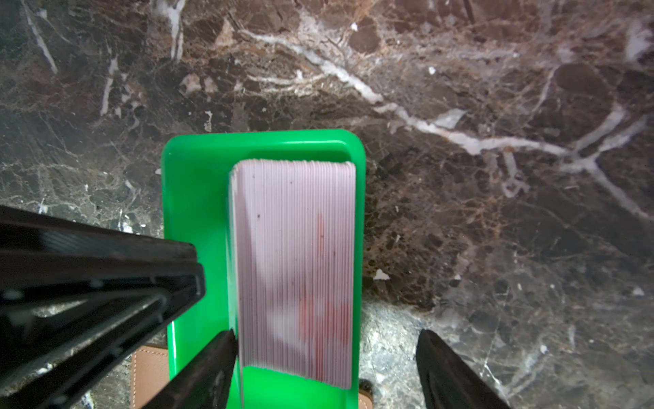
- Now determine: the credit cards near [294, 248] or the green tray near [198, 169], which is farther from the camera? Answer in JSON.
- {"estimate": "green tray"}
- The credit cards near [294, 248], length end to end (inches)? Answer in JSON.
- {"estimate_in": 3.2}
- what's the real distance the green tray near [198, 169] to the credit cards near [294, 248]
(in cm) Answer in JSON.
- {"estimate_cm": 6.6}
